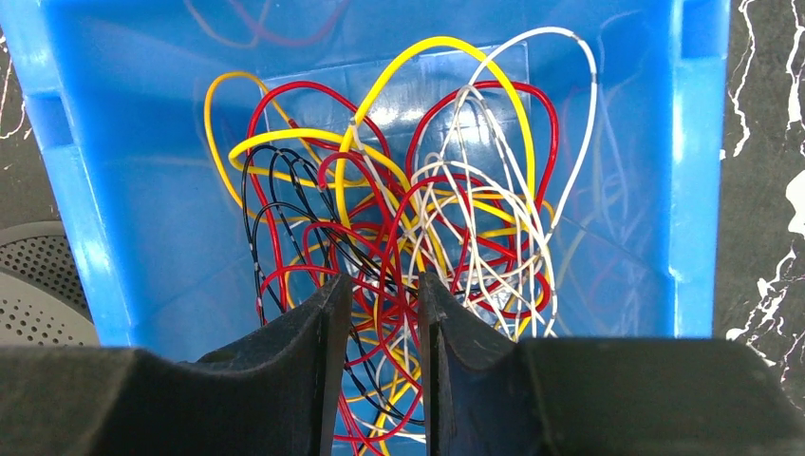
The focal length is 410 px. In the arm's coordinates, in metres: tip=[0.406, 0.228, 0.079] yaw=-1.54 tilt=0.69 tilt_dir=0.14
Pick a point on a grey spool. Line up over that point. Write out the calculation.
Grey spool: at (37, 263)
Where the gripper would land: (391, 257)
Offset right in the picture ≈ -0.202 m
Offset up in the picture ≈ -0.014 m
Picture right, in the arm's axes = (cos(yaw), sin(yaw)) = (cos(-1.54), sin(-1.54)) = (0.031, -1.000)
Picture up, in the arm's axes = (-sin(yaw), cos(yaw)) = (1.000, 0.031)
Move = offset right × picture right + offset up × picture up = -0.202 × (0.031, -1.000) + (-0.014) × (1.000, 0.031) = (-0.020, 0.202) m
Goal = tip + move = (0.406, 0.228) + (-0.020, 0.202) = (0.386, 0.430) m
Length of the move = √((-0.020)² + 0.202²) = 0.203 m
Lined up to begin with (within 0.02 m)? 0.203 ≥ 0.02, so no
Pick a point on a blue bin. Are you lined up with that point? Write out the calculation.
Blue bin: at (121, 59)
Where the gripper would land: (391, 257)
Offset right in the picture ≈ -0.062 m
Offset up in the picture ≈ 0.070 m
Picture right, in the arm's axes = (cos(yaw), sin(yaw)) = (cos(-1.54), sin(-1.54)) = (0.031, -1.000)
Picture up, in the arm's axes = (-sin(yaw), cos(yaw)) = (1.000, 0.031)
Move = offset right × picture right + offset up × picture up = -0.062 × (0.031, -1.000) + 0.070 × (1.000, 0.031) = (0.068, 0.064) m
Goal = tip + move = (0.406, 0.228) + (0.068, 0.064) = (0.474, 0.292) m
Length of the move = √(0.068² + 0.064²) = 0.093 m
Lined up (within 0.02 m)? 0.093 ≥ 0.02, so no
